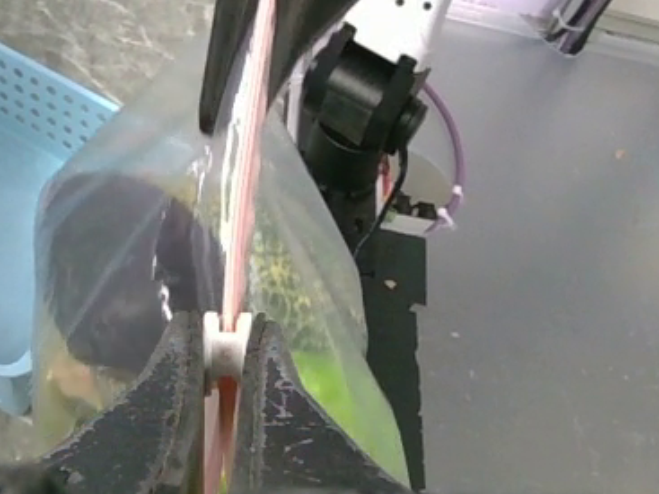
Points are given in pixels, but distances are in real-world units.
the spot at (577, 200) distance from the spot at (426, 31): 0.28 m
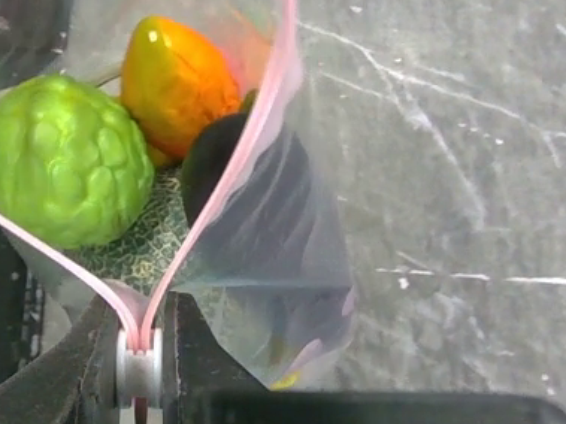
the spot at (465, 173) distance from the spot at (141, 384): 0.42 m
